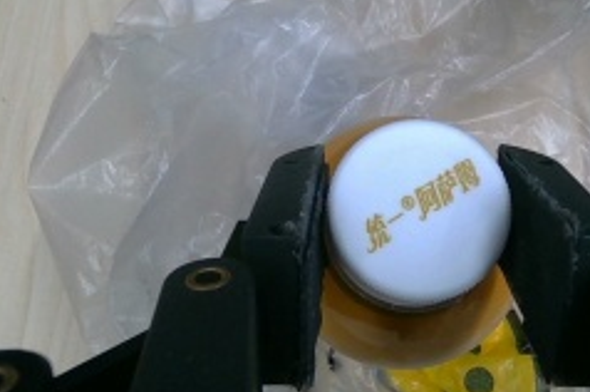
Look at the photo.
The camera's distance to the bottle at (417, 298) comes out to 89 millimeters.
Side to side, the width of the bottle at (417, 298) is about 30 millimeters.
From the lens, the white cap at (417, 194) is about 92 millimeters away.
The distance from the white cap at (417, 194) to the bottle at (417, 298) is 17 millimeters.
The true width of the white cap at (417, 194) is 31 millimeters.
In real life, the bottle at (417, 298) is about 47 millimeters long.
